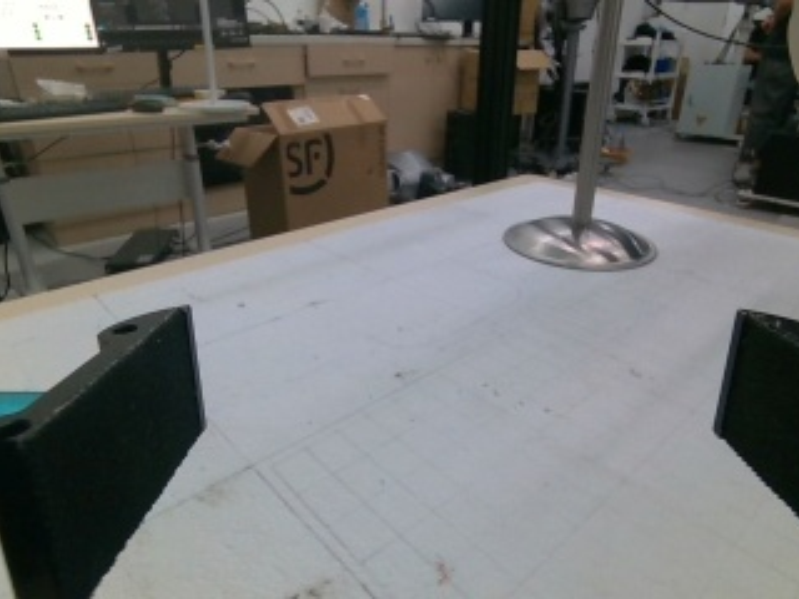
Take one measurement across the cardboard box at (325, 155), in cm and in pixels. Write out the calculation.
Physical size ≈ 53.3 cm
Edge pixels: (245, 174), (386, 141)
Size in pixels = √((386 - 245)² + (174 - 141)²) = 145 px
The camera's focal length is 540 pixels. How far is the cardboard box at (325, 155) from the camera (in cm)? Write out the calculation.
Distance from the camera = focal length · physical size / size in pixels = 540 · 53.3 / 145 = 198.5 cm
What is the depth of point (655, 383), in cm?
33.3
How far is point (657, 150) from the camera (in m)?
3.941
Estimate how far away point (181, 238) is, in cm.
226.0
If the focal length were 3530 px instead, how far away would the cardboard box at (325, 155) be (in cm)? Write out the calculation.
Distance from the camera = focal length · physical size / size in pixels = 3530 · 53.3 / 145 = 1297.6 cm
